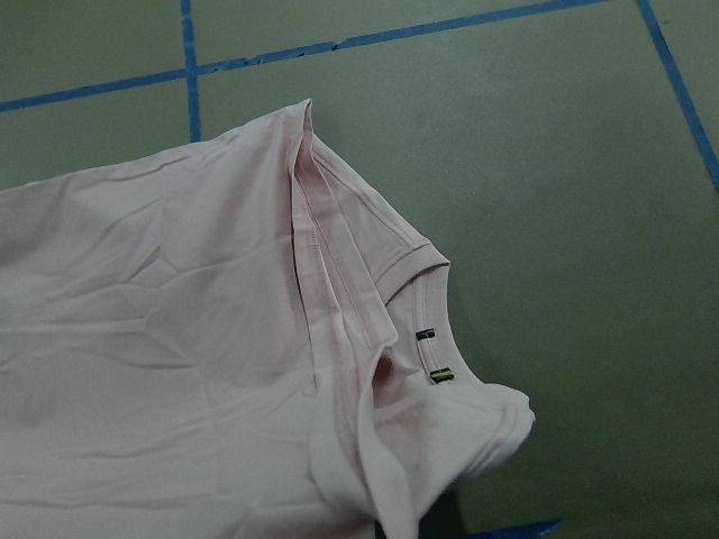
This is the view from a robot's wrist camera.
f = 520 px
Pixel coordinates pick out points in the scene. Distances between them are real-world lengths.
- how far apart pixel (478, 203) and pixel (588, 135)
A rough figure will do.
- Roughly 10 cm.
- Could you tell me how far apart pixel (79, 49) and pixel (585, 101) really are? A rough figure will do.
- Roughly 44 cm.
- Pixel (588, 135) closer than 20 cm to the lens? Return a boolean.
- False
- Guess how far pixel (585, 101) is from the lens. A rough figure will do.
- Roughly 41 cm.
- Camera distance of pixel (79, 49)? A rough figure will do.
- Roughly 46 cm.
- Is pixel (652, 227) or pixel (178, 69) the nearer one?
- Pixel (652, 227).
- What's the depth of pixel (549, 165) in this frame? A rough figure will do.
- Roughly 40 cm.
